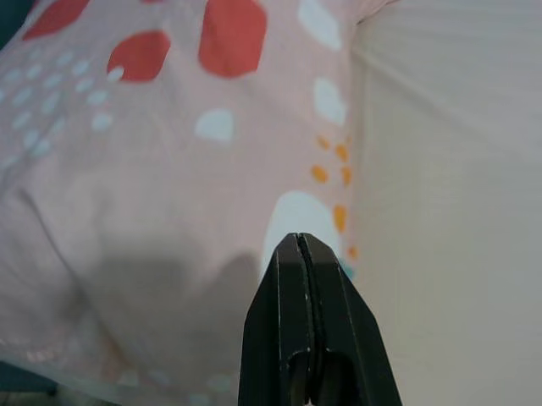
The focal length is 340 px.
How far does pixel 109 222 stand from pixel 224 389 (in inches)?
4.02

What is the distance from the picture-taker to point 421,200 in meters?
0.312

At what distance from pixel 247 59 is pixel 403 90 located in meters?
0.234

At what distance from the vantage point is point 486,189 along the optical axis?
0.317m

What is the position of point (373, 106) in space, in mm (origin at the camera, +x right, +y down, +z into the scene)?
(113, -104, 384)

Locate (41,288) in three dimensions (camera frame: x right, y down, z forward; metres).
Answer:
(-0.120, 0.046, 0.182)

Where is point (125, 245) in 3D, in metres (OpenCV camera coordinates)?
(-0.072, 0.023, 0.172)

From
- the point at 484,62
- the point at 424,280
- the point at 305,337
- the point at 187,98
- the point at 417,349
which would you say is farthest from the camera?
the point at 484,62

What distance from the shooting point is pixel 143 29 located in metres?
0.248

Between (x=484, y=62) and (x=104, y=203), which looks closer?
(x=104, y=203)

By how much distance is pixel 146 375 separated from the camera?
17.9 cm

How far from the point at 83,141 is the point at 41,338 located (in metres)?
0.112

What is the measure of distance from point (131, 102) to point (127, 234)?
0.087m

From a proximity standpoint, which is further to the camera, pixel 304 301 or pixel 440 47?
pixel 440 47

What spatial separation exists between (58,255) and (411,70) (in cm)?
40.9

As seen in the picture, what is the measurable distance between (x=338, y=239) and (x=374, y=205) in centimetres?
11.2

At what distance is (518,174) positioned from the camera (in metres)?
0.325

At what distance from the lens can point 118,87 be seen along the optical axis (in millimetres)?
219

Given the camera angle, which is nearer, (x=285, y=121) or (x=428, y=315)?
(x=285, y=121)

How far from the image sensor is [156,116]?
206 mm

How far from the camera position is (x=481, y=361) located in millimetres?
237

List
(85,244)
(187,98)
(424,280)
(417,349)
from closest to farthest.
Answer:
(85,244), (187,98), (417,349), (424,280)

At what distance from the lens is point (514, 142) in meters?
0.348
